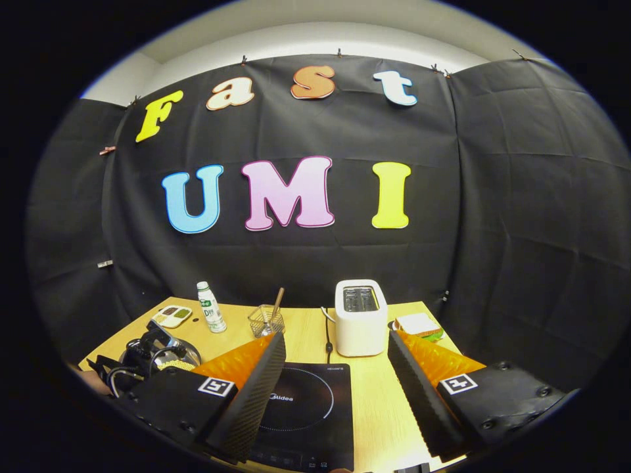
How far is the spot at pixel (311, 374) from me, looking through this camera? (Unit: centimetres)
36.5 cm
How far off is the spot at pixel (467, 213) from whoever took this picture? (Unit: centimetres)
81.7 cm
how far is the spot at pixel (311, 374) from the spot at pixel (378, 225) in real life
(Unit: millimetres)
703 mm
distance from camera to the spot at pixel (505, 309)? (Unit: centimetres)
57.8 cm
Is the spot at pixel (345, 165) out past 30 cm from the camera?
yes
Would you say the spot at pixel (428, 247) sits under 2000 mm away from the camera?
yes
